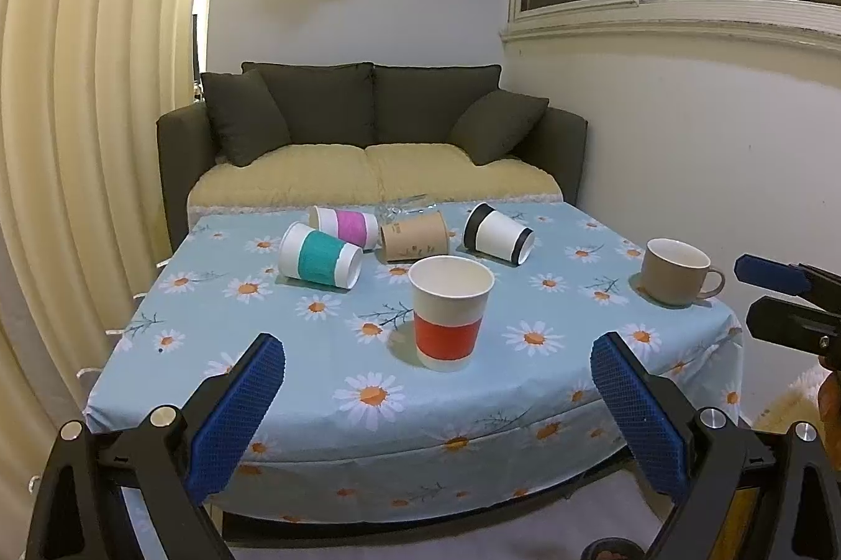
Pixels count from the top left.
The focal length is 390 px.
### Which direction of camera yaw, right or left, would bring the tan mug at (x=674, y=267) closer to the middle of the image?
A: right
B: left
A

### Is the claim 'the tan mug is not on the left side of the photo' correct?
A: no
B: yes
B

